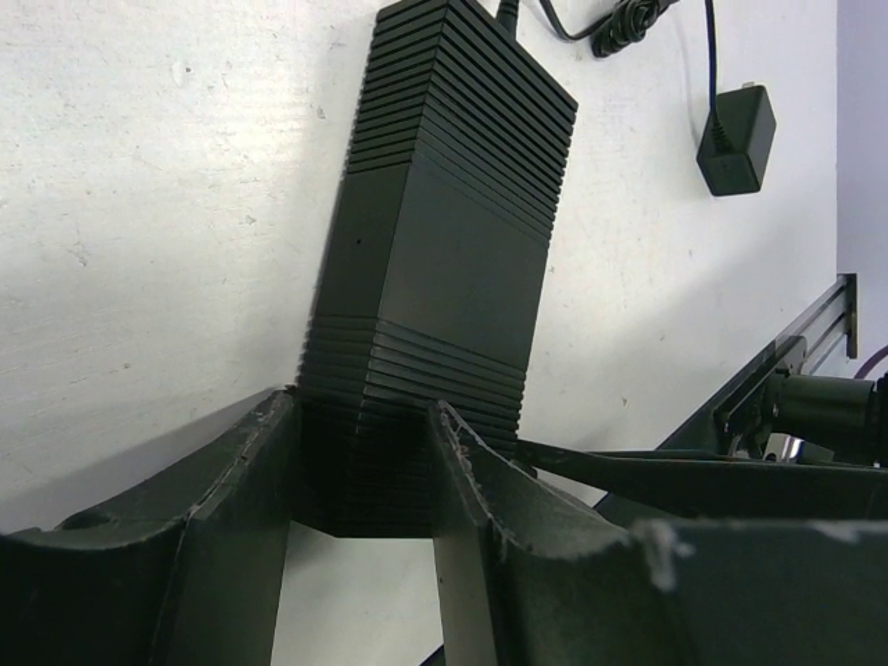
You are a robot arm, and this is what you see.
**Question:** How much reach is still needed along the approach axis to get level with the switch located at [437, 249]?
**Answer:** Approximately 0.03m.

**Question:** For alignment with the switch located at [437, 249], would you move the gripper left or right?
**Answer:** Right, no doubt.

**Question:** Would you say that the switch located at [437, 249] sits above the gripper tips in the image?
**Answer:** Yes.

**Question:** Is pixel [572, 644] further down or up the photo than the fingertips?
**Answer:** Pixel [572, 644] is further down in the photo.

